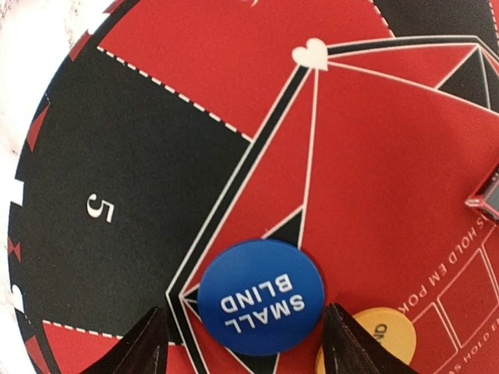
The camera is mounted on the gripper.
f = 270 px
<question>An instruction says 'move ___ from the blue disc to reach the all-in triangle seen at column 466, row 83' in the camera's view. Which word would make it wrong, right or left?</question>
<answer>left</answer>
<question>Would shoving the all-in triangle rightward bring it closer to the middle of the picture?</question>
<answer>no</answer>
